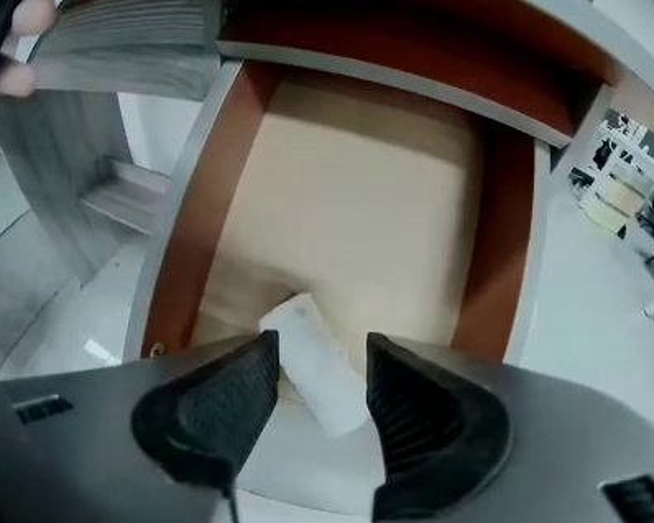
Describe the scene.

A gripper with two black jaws is positioned over an open wooden drawer with reddish-brown sides and a pale bottom. A white object lies at the near end of the drawer, between the jaws. Grey wood-grain furniture is on the left, part of a hand shows at the top left corner, and a bright white area with some clutter is on the right.

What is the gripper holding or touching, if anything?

A white object sits between the gripper's jaws, but it isn't clear whether they are touching it.

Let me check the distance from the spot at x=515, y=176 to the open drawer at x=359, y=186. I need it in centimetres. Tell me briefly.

Around 10.1 cm.

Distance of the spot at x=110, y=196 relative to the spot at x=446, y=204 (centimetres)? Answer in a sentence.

The distance is about 76.8 cm.

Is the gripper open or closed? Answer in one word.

Open

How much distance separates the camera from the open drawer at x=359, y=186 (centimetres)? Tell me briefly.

16.3 cm.

